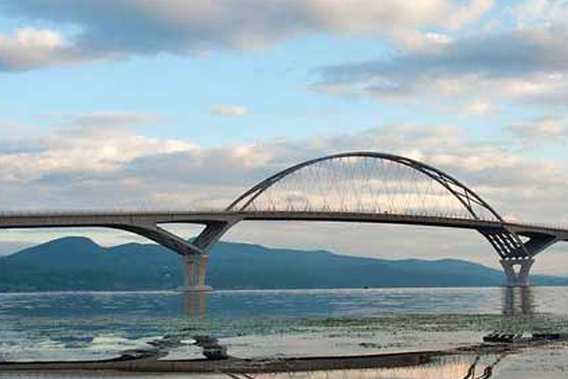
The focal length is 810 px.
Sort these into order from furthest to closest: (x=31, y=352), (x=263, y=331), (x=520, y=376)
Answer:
(x=263, y=331)
(x=31, y=352)
(x=520, y=376)

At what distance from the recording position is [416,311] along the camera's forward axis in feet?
200

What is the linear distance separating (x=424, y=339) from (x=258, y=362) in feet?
33.3

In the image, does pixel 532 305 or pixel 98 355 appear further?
pixel 532 305

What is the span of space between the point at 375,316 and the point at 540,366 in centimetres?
3096

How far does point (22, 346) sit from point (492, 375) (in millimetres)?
18882

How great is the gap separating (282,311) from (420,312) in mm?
12044

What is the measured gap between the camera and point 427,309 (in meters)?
63.3

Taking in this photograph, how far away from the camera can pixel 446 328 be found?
38459 millimetres

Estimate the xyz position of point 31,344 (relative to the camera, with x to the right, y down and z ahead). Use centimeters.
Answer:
(-989, 608, 3194)

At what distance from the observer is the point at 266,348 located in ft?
94.3

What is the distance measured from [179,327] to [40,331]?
688 centimetres

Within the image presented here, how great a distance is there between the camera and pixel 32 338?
117 ft

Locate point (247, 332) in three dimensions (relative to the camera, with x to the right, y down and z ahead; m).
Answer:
(-1.67, 6.61, 37.42)

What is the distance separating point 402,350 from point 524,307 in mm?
40329

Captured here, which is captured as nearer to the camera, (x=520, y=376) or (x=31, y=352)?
(x=520, y=376)

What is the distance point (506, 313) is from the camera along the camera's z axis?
53.0m

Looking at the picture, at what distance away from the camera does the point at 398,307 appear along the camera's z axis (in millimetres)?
71299

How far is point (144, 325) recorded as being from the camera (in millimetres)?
44567

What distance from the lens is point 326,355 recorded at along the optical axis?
1016 inches

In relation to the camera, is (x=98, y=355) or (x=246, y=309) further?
(x=246, y=309)

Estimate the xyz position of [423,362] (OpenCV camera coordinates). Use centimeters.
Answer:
(407, 504, 2351)

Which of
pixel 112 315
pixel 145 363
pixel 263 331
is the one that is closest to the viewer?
pixel 145 363
